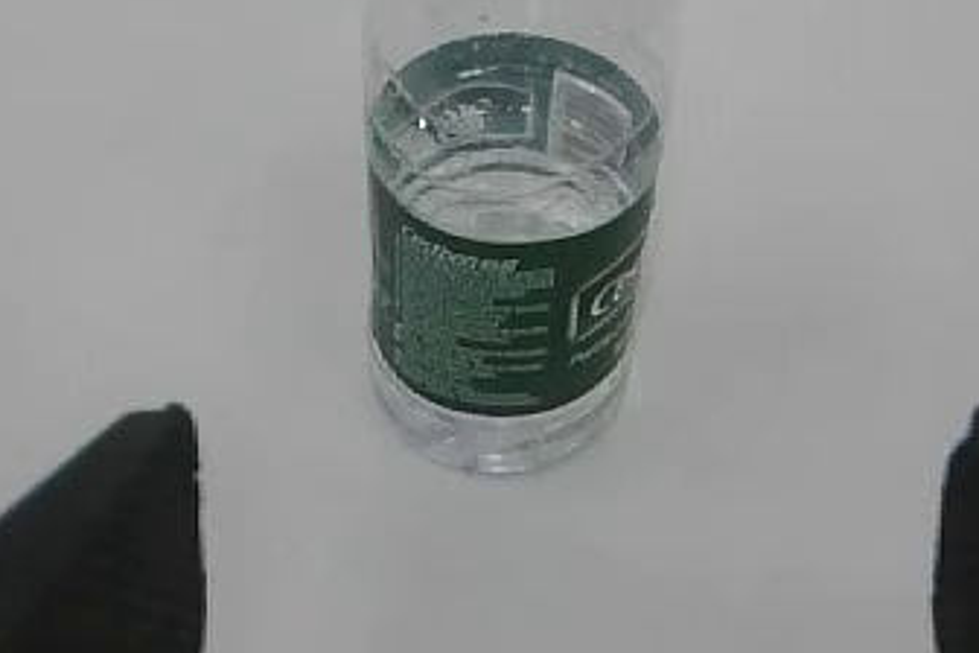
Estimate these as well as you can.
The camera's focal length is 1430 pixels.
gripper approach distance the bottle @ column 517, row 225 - 13.6cm
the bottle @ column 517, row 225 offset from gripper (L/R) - Left 0.6cm
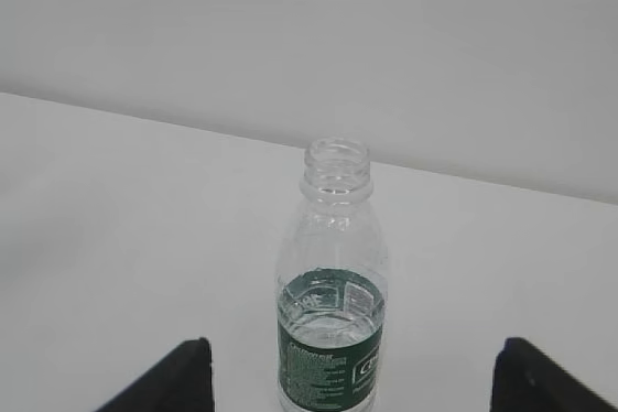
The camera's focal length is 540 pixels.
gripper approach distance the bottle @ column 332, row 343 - 12.7cm
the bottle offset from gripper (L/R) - Left 0.7cm
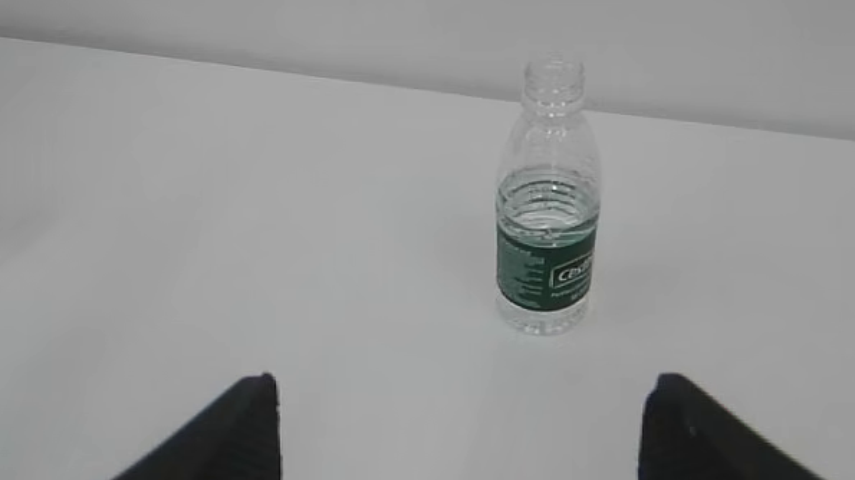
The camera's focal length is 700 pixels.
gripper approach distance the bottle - 25.1cm
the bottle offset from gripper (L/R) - Right 5.3cm
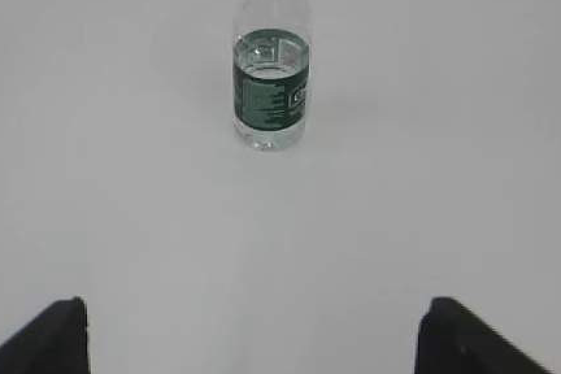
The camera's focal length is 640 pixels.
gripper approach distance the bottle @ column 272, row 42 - 34.7cm
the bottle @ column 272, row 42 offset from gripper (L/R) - Right 2.2cm
